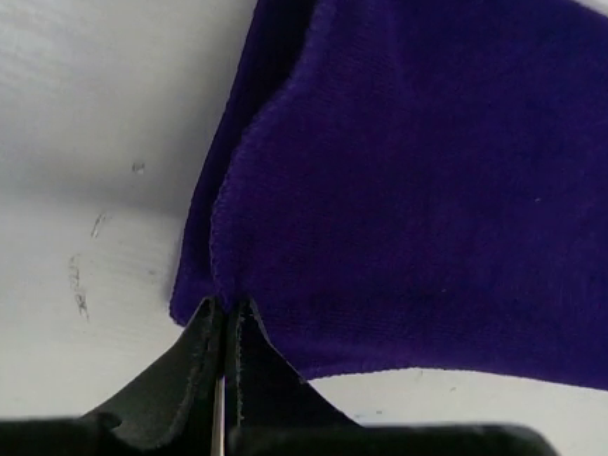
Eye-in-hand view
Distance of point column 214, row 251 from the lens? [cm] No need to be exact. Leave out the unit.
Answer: 16
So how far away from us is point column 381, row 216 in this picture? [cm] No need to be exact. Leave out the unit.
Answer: 18
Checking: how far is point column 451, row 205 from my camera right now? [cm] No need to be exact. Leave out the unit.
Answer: 19
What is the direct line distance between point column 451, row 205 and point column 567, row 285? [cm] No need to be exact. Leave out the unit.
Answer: 7
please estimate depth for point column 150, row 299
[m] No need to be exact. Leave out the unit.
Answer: 0.19
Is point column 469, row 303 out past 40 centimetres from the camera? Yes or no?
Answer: no
